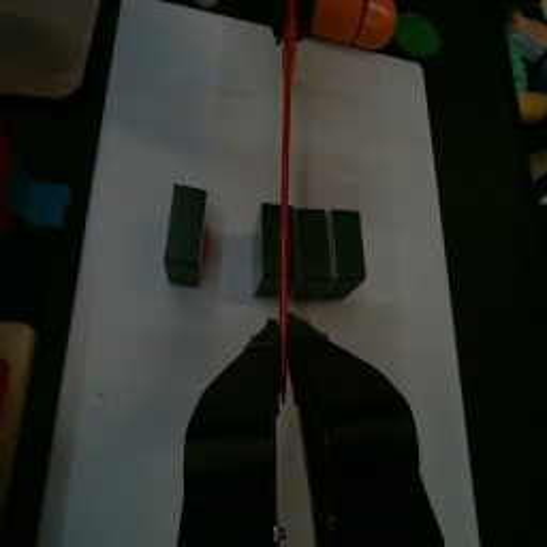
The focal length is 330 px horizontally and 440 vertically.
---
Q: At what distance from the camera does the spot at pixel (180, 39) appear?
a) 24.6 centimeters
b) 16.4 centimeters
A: a
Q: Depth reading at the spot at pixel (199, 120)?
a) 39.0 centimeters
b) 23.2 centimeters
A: b
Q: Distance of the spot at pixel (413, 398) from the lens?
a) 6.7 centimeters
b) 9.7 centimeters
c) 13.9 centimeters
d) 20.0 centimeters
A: d
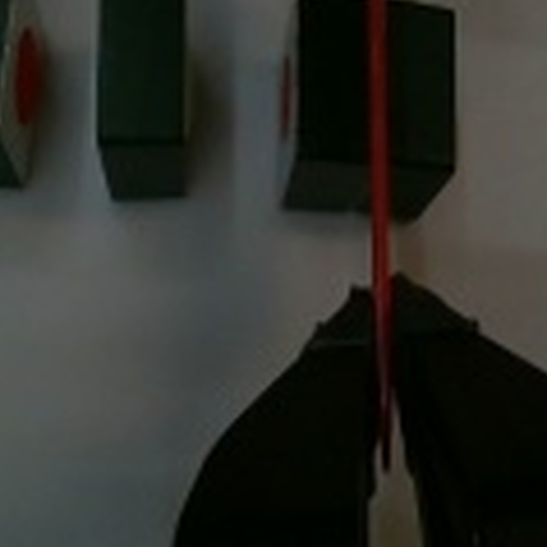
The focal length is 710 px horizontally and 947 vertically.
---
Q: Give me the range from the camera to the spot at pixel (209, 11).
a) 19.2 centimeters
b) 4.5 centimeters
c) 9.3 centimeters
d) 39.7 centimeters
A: a
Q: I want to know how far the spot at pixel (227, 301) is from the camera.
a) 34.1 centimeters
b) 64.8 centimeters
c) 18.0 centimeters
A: c
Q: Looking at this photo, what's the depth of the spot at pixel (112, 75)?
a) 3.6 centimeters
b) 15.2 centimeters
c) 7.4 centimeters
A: b
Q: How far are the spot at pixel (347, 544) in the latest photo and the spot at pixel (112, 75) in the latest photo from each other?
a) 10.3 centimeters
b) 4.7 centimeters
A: a
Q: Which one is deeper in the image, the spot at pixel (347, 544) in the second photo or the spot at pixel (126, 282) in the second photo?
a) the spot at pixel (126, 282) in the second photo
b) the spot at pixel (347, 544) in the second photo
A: a
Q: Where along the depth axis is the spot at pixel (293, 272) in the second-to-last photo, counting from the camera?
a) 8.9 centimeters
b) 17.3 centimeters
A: b
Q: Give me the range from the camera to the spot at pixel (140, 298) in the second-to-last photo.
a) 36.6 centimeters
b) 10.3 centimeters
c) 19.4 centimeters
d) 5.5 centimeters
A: c
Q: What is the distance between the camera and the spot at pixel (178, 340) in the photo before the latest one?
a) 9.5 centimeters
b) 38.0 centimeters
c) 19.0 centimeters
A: c
